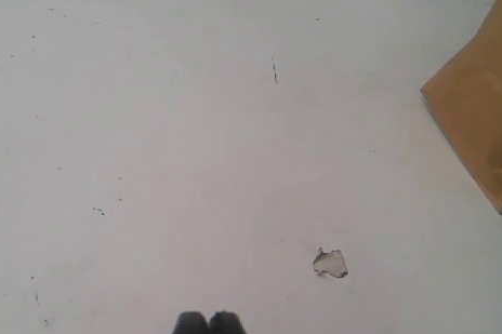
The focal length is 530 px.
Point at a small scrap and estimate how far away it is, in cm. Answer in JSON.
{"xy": [329, 262], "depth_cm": 31.6}
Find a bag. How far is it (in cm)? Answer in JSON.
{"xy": [500, 116], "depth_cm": 35.3}
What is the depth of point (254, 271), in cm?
30.2
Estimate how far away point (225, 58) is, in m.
0.474
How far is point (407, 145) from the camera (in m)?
0.414
